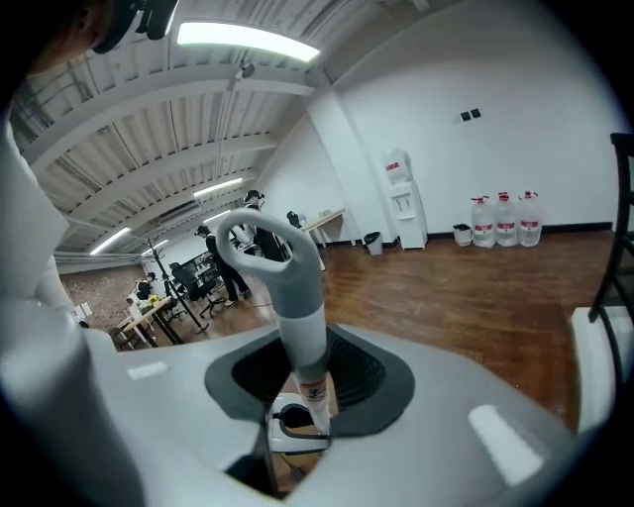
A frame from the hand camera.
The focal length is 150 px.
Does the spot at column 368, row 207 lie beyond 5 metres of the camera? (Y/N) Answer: N.
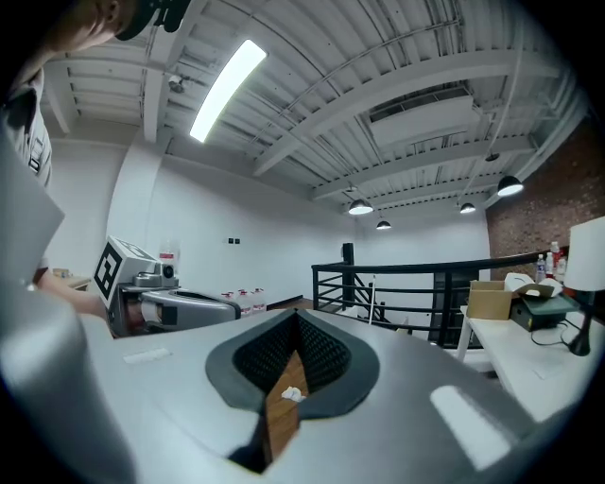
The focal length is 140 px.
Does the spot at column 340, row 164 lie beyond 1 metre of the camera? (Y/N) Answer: Y.
